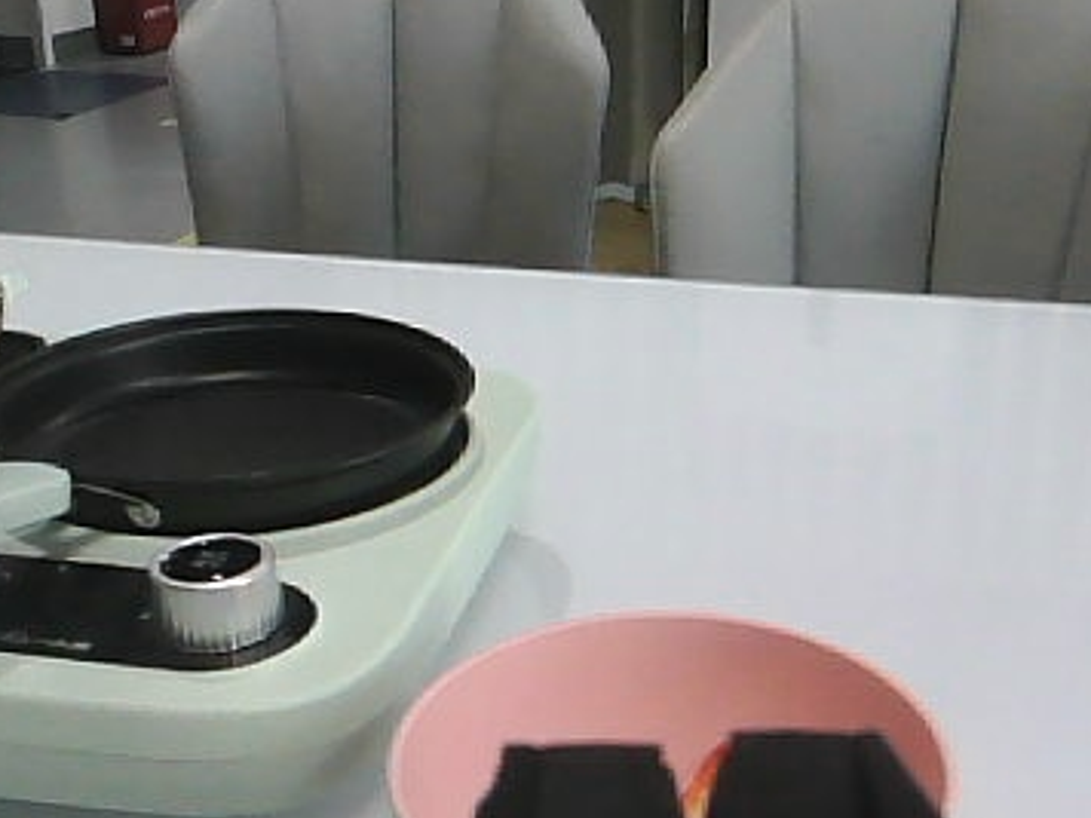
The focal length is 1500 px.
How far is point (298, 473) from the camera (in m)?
0.457
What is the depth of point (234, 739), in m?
0.372
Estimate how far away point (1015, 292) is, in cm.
131.0
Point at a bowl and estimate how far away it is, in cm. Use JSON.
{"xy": [678, 681], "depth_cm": 41.3}
